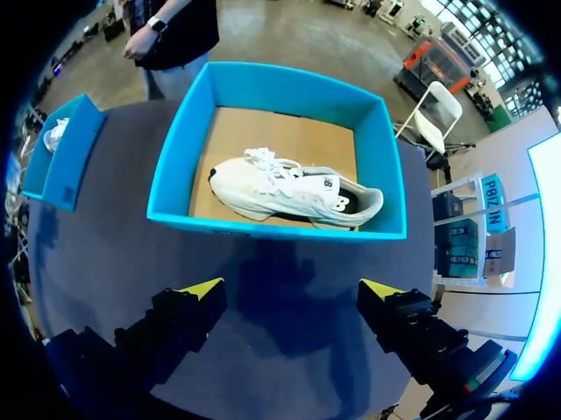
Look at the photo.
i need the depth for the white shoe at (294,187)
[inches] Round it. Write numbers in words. ten inches
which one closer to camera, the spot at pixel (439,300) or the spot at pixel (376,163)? the spot at pixel (376,163)
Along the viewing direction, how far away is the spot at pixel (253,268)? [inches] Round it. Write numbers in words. thirteen inches
